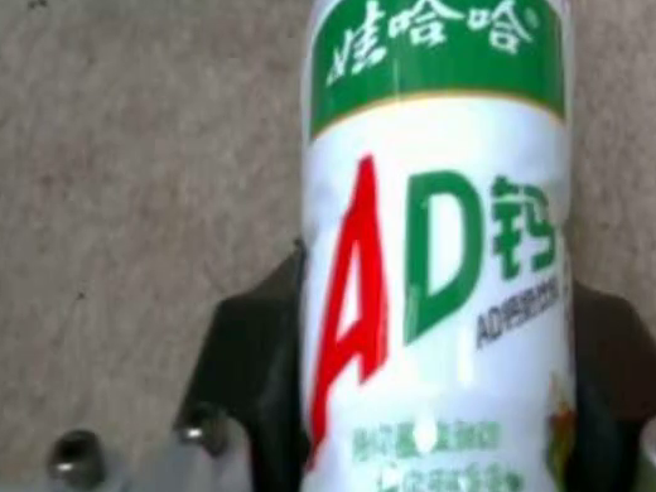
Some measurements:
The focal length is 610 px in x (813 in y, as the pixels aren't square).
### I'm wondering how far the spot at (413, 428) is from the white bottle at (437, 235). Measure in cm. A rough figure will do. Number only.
2

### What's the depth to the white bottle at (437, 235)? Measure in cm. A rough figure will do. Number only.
9

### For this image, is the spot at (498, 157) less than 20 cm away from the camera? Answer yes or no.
Yes

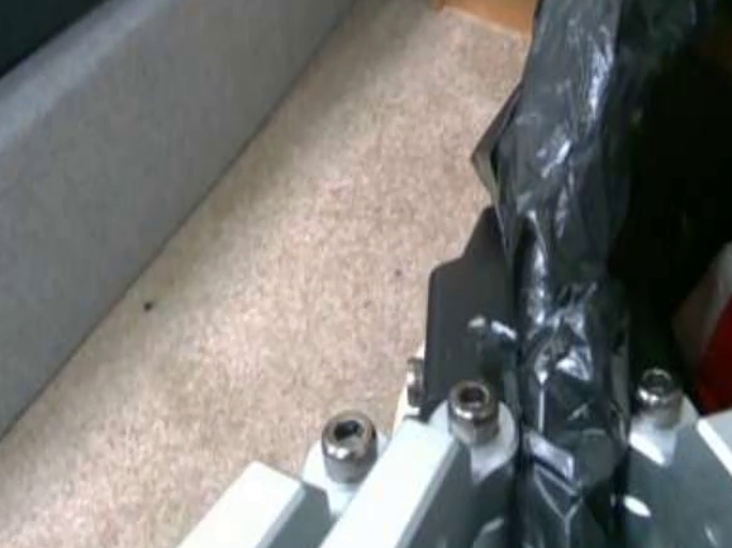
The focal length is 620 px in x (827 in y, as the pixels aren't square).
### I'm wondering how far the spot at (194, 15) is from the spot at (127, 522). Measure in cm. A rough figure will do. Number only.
32

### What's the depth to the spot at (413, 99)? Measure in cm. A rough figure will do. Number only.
68

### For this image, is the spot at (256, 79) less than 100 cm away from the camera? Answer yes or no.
Yes

